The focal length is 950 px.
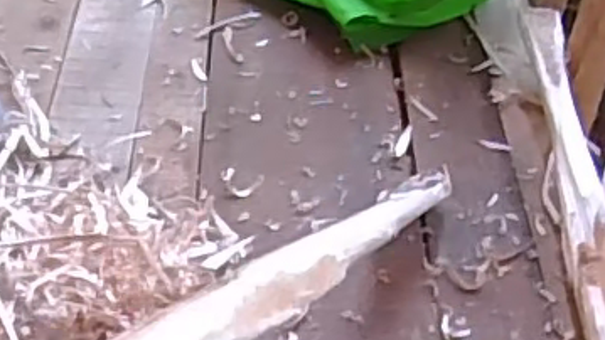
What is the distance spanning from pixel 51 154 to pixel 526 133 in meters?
0.45

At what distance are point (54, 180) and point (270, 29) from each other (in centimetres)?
31.7

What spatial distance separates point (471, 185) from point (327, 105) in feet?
0.56

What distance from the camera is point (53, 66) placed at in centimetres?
95.4

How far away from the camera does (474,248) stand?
2.684 ft

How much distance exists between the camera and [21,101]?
0.90 meters

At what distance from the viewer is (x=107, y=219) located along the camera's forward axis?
74.0 cm

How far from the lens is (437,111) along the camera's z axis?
0.95m

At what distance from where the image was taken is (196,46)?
1.00 metres

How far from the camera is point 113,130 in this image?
0.89 m

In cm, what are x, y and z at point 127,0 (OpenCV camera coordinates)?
(-19.5, -18.8, 104.2)

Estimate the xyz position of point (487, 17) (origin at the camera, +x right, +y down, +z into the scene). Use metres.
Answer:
(0.209, -0.172, 1.069)

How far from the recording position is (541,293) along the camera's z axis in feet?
2.58

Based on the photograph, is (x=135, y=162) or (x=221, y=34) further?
(x=221, y=34)

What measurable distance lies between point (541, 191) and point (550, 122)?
0.08m

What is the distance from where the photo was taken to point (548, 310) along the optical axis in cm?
77.4

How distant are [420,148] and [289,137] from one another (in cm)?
12.6

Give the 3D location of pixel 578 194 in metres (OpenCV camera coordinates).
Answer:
(0.238, 0.021, 0.823)

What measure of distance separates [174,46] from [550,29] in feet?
1.28
